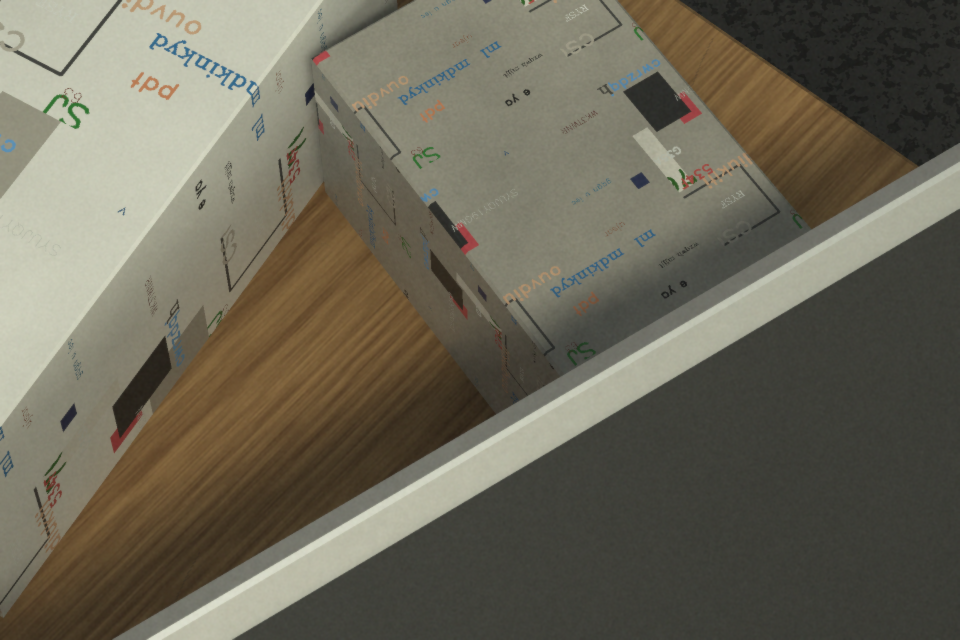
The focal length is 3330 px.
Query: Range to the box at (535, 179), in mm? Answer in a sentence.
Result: The camera is 795 millimeters from the box at (535, 179).
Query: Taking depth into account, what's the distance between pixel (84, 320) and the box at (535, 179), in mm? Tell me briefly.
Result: Around 113 millimeters, point to point.
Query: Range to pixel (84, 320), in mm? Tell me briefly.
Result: Looks like 768 millimeters.
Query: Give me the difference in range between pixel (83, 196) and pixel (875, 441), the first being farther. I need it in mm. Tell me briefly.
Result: 103 millimeters behind.
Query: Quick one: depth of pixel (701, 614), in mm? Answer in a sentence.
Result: It's 673 millimeters away.
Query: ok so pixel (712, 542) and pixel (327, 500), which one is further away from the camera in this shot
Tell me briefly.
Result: Pixel (327, 500), I'd say.
